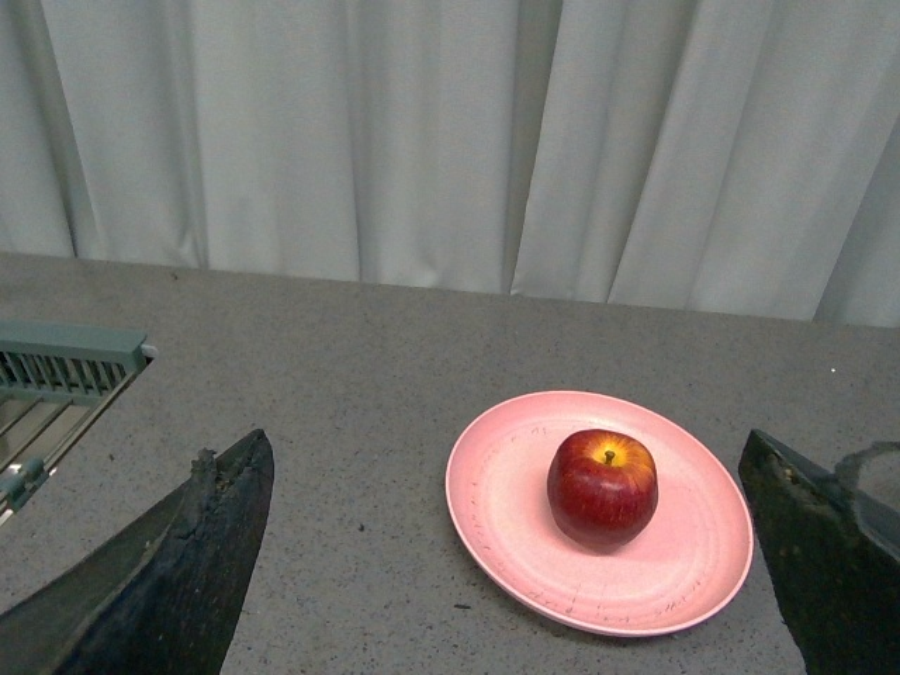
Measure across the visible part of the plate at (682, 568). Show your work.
Physical span: about 22.2 cm
Opposite edges: (458, 443), (741, 584)
Apparent span = sqrt((741 - 458)^2 + (584 - 443)^2) = 316 px
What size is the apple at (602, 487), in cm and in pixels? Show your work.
Physical span: about 8.2 cm
Opposite edges: (602, 429), (602, 547)
Apparent span = 547 - 429 = 118 px
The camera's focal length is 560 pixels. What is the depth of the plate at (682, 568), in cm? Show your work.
Depth = focal length * physical span / apparent span = 560 * 22.2 / 316 = 39.3 cm
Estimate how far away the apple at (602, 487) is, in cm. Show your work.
Depth = focal length * physical span / apparent span = 560 * 8.2 / 118 = 38.9 cm
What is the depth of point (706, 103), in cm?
58.2
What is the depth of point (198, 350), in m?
0.604
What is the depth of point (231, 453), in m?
0.088
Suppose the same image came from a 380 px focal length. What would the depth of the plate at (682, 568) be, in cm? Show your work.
Depth = focal length * physical span / apparent span = 380 * 22.2 / 316 = 26.7 cm
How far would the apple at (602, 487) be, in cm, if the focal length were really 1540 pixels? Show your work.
Depth = focal length * physical span / apparent span = 1540 * 8.2 / 118 = 107.0 cm
